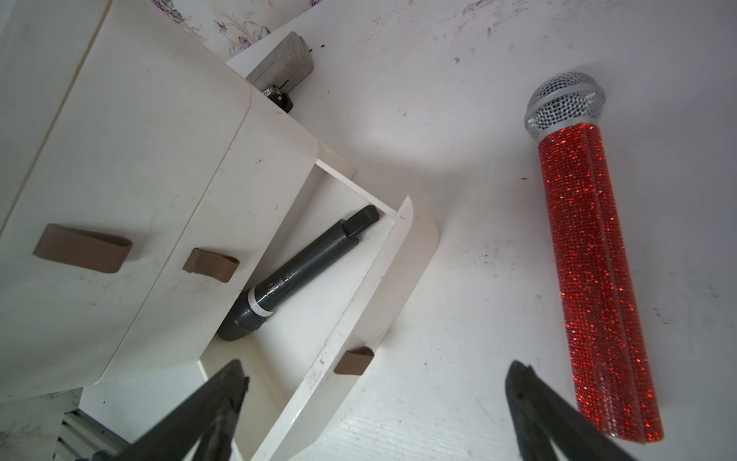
The left/right displacement of the red glitter microphone relative to the tool tip is 14.2 cm to the right.
The remaining forward travel before the fingers are even with the red glitter microphone is 7.7 cm.
